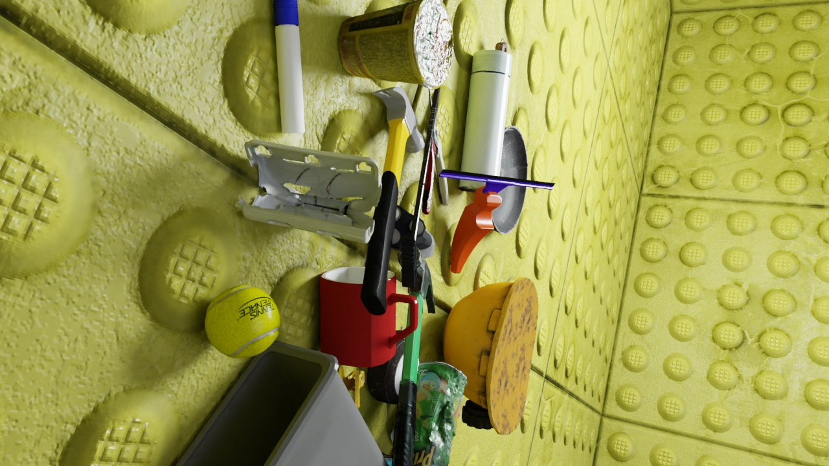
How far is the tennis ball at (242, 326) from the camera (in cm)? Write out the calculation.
Edges: (204, 321), (280, 321)
Physical span across the view ≈ 6.9 cm
Span in the image = 280 - 204 = 76 px
Focal length ≈ 590 px
Distance from the camera = focal length * physical span / span in the image = 590 * 6.9 / 76 = 53.6 cm
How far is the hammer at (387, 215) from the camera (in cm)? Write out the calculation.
Edges: (397, 87), (384, 312)
Physical span across the view ≈ 25.8 cm
Span in the image = sqrt((397 - 384)^2 + (312 - 87)^2) = 225 px
Distance from the camera = focal length * physical span / span in the image = 590 * 25.8 / 225 = 67.7 cm
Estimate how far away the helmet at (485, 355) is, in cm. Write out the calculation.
Edges: (523, 277), (498, 433)
Physical span across the view ≈ 26.4 cm
Span in the image = sqrt((523 - 498)^2 + (433 - 277)^2) = 158 px
Distance from the camera = focal length * physical span / span in the image = 590 * 26.4 / 158 = 98.6 cm
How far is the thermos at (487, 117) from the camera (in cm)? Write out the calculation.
Edges: (500, 42), (486, 175)
Physical span across the view ≈ 22.0 cm
Span in the image = sqrt((500 - 486)^2 + (175 - 42)^2) = 134 px
Distance from the camera = focal length * physical span / span in the image = 590 * 22.0 / 134 = 96.9 cm
